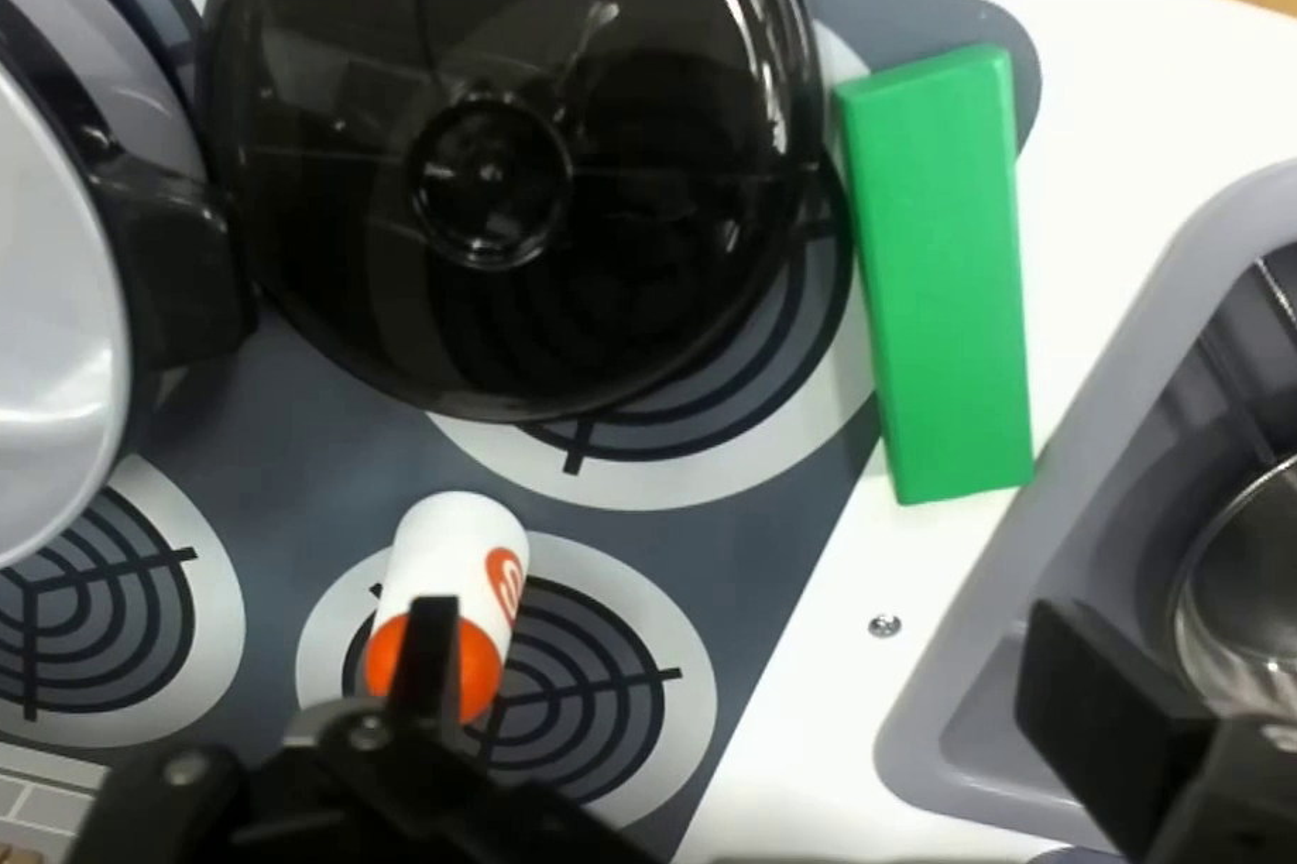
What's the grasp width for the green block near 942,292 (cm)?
3.0 centimeters
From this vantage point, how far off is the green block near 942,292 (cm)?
20.4 centimeters
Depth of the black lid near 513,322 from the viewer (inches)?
8.7 inches
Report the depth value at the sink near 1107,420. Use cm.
23.1 centimeters
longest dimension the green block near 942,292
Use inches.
3.6 inches
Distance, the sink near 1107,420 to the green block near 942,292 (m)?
0.059 meters
